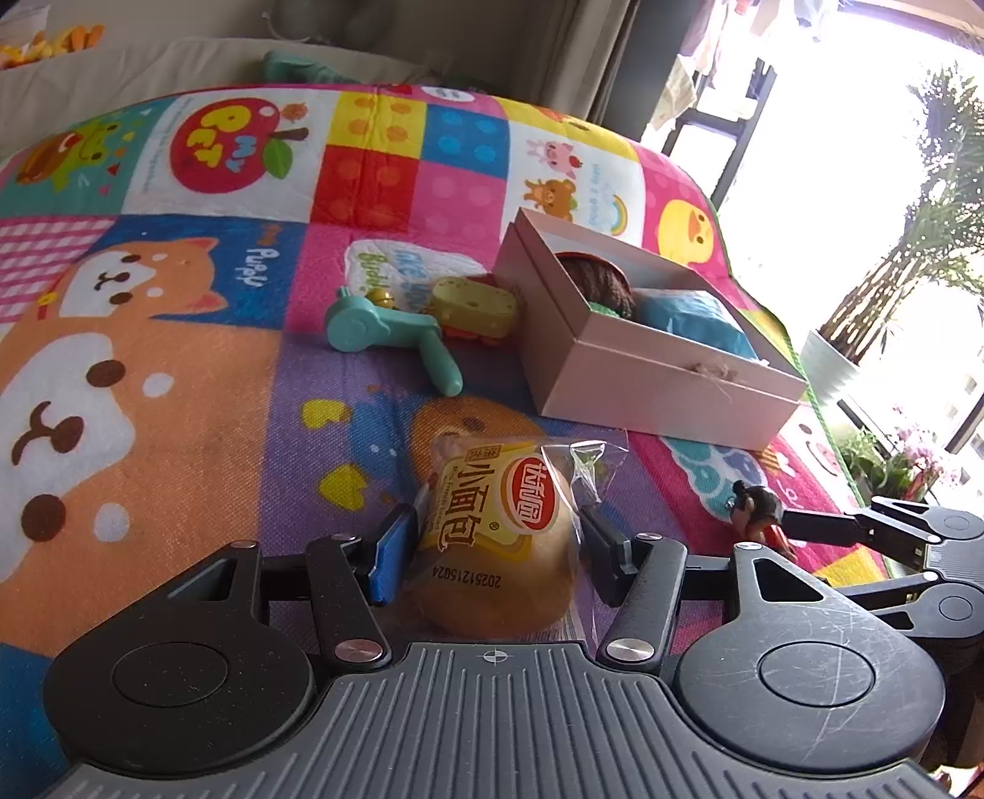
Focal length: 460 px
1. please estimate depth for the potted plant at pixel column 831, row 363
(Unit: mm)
1417 millimeters
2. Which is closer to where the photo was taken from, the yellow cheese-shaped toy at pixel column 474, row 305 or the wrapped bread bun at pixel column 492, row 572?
The wrapped bread bun
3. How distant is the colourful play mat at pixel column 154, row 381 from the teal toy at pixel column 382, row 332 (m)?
0.126 meters
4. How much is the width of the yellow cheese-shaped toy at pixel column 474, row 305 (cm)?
5.8 centimeters
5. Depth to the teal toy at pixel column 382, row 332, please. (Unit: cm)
24.4 centimeters
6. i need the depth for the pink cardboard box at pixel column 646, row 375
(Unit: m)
0.247 meters
